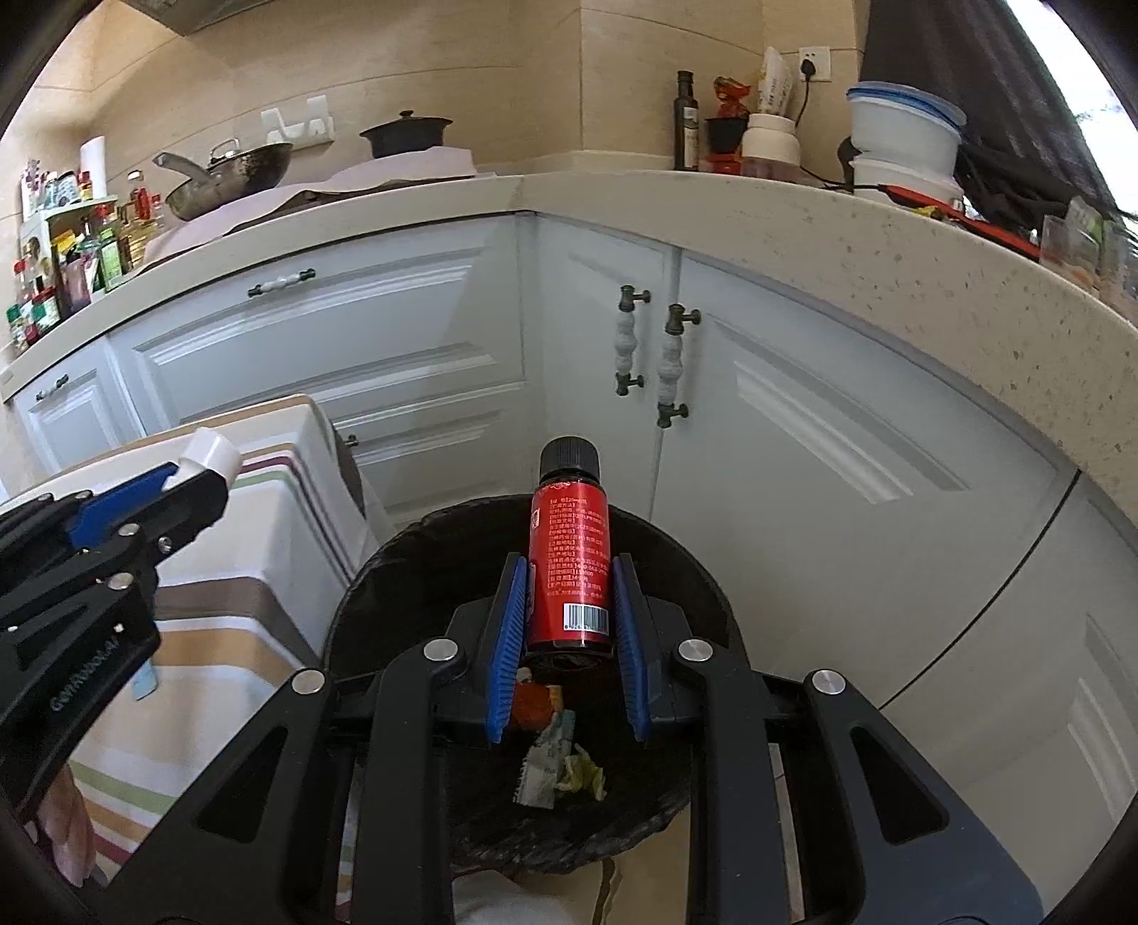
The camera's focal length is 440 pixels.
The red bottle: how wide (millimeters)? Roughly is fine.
23 millimeters.
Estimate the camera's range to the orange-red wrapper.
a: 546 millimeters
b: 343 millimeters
b
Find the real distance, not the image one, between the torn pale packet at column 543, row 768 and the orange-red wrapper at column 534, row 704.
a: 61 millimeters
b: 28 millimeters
a
